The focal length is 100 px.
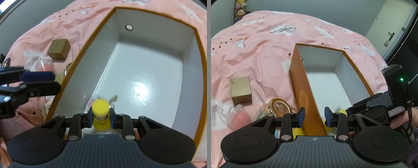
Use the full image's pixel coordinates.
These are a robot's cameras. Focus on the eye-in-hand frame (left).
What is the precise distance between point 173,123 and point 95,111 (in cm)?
18.1

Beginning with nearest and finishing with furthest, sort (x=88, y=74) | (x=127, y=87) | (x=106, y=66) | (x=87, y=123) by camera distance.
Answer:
(x=87, y=123), (x=88, y=74), (x=127, y=87), (x=106, y=66)

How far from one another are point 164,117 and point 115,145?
0.610ft

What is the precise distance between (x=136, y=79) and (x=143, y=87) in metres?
0.024

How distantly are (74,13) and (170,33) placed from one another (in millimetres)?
475

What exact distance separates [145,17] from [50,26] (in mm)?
372

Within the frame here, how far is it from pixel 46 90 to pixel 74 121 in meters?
0.053

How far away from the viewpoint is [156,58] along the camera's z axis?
225 millimetres

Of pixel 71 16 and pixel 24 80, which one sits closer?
pixel 24 80

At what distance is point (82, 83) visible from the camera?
0.582ft

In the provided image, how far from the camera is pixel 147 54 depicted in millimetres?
237

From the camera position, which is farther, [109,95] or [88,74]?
[109,95]

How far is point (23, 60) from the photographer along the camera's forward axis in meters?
0.254

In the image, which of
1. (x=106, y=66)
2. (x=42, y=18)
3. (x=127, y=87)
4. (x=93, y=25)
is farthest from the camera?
(x=42, y=18)

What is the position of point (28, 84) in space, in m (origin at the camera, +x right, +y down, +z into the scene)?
(-0.079, -0.004, 0.085)

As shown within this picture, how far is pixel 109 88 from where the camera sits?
0.235 m

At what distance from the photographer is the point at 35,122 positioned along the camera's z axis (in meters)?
0.212

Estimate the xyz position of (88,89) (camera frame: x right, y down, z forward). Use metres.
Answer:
(-0.025, 0.003, 0.210)

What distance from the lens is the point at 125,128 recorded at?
71 mm

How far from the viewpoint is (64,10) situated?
451 millimetres

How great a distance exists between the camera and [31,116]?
0.699ft

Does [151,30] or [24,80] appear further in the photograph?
[151,30]

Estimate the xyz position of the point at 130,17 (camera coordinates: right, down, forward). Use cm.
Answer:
(7.9, -18.5, 19.5)
